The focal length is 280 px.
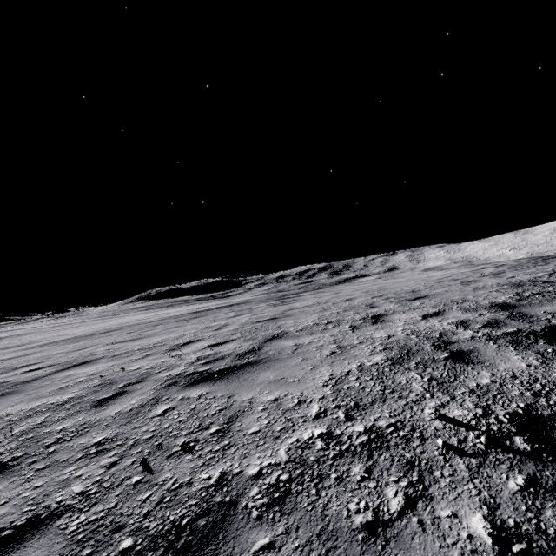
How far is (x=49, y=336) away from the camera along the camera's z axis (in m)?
16.4

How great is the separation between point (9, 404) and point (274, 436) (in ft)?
13.5

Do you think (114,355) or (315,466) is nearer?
(315,466)

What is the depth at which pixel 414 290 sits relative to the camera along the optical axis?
929 cm

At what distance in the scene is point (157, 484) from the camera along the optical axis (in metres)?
1.81

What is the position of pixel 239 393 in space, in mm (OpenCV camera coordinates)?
(-413, 1240, 2973)

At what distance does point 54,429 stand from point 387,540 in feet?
10.6

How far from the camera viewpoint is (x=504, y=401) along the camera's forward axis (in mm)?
2078

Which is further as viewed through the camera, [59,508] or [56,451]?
[56,451]

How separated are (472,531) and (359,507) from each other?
0.48 m

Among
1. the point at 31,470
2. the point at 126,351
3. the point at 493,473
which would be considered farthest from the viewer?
the point at 126,351

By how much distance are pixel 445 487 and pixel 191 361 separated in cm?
386

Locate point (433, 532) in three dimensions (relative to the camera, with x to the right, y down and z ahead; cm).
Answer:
(69, 112, 123)

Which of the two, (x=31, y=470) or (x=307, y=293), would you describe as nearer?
(x=31, y=470)

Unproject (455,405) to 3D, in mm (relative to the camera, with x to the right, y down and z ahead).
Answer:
(1365, 978, 2137)

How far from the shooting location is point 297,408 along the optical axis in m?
2.47

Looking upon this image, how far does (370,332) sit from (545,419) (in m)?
2.78

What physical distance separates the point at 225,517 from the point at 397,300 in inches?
280

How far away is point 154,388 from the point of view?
3.54m

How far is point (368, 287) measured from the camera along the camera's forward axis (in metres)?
13.7

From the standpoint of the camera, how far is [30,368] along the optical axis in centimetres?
624

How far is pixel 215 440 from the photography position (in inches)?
86.1

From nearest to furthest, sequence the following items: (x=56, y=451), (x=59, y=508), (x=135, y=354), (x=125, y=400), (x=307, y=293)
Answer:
(x=59, y=508), (x=56, y=451), (x=125, y=400), (x=135, y=354), (x=307, y=293)
